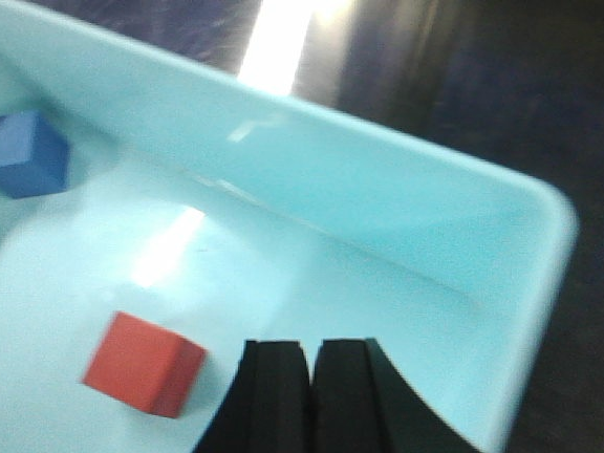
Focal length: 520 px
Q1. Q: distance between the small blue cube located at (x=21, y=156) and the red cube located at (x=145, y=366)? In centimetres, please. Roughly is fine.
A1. 14 cm

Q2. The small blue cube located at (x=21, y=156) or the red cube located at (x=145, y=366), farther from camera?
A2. the small blue cube

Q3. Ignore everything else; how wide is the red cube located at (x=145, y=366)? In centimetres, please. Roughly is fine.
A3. 5 cm

